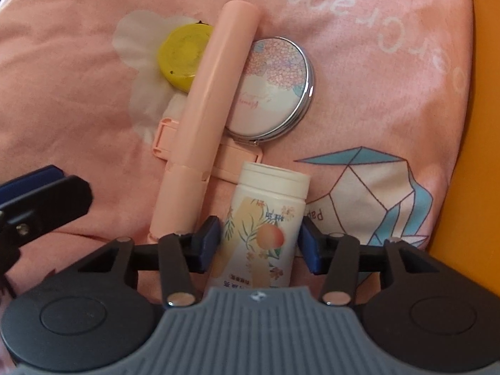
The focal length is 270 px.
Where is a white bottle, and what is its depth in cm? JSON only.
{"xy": [261, 227], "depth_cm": 12.1}
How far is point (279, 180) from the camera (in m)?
0.123
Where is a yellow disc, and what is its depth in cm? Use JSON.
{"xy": [180, 53], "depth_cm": 17.5}
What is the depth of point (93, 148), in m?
0.145
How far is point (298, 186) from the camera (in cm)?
12.2
